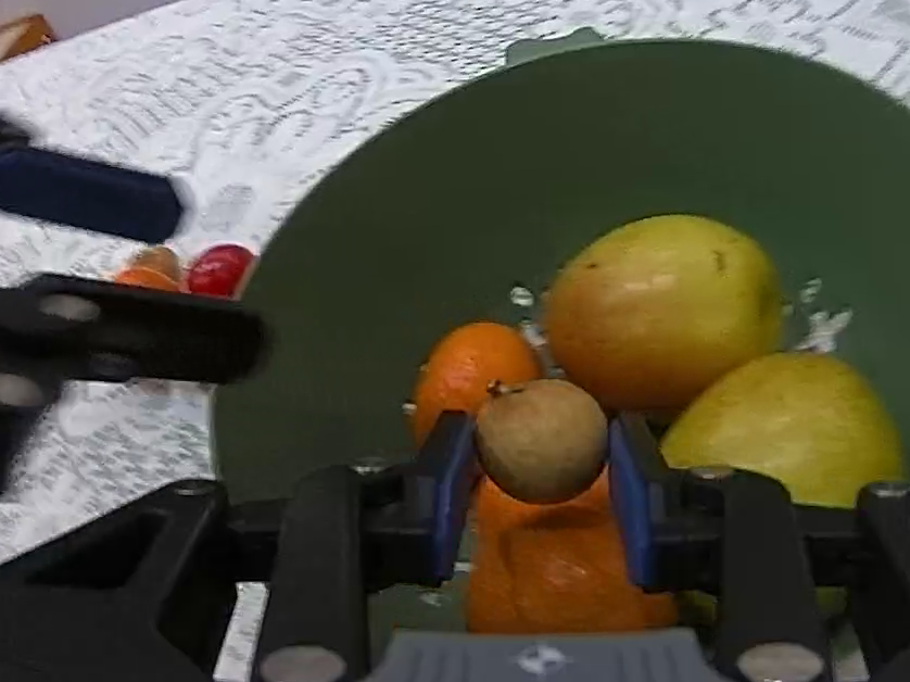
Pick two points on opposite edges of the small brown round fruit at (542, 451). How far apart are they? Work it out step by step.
Physical size ≈ 2.2 cm
Edges: (536, 381), (548, 505)
Size in the image = √((548 − 536)² + (505 − 381)²) = 125 px
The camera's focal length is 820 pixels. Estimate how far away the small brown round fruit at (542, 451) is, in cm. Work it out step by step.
Depth = focal length × physical size / size in the image = 820 × 2.2 / 125 = 14.4 cm
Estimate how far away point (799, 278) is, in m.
0.257
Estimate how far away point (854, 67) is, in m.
0.343
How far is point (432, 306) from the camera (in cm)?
26.6
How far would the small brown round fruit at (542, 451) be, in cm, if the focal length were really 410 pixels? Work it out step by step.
Depth = focal length × physical size / size in the image = 410 × 2.2 / 125 = 7.2 cm
